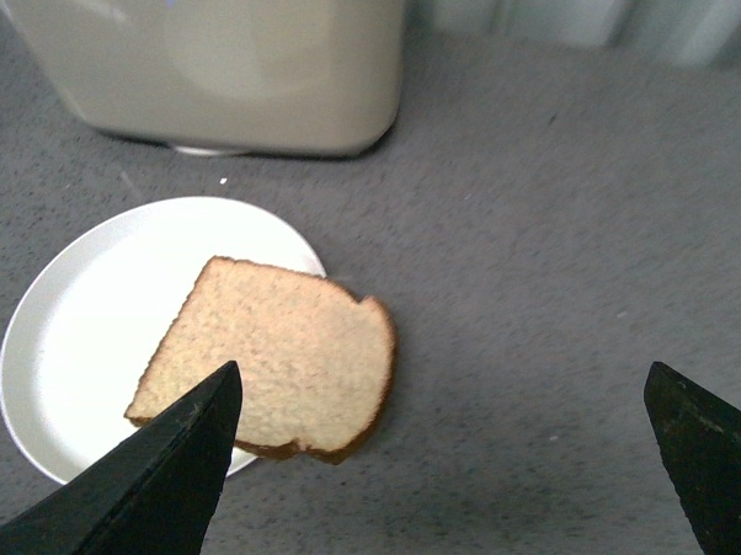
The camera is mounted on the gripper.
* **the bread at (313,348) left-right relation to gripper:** left
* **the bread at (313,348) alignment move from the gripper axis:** left 5.3 centimetres and down 10.3 centimetres
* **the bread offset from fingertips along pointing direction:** 13.2 centimetres
